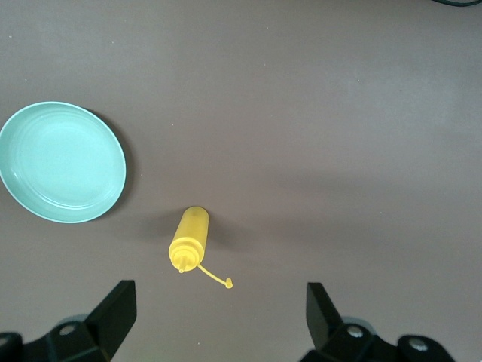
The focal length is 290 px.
<question>Along the direction of approach, how far does the mustard bottle located at (190, 237) lie ahead of the tips (inches)?</question>
<answer>9.0 inches</answer>
<question>How far apart sideways are the gripper tips and the mustard bottle located at (190, 237), and in what direction (inches)?</question>
<answer>left 2.3 inches</answer>
